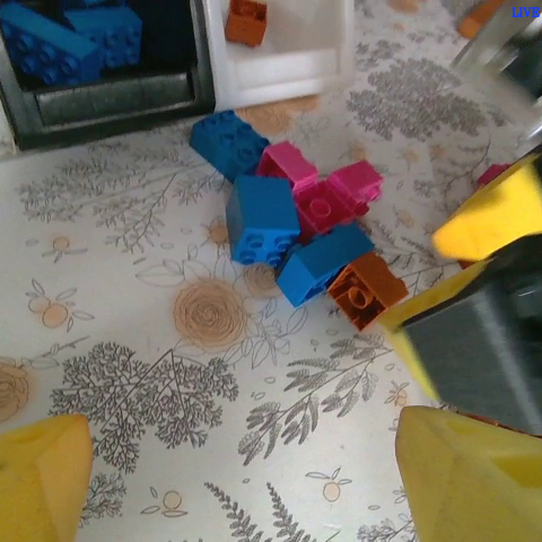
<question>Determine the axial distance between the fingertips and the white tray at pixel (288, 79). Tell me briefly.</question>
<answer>About 0.259 meters, forward only.</answer>
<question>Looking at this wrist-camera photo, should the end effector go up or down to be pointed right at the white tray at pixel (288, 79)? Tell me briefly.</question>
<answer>Looks like up.</answer>
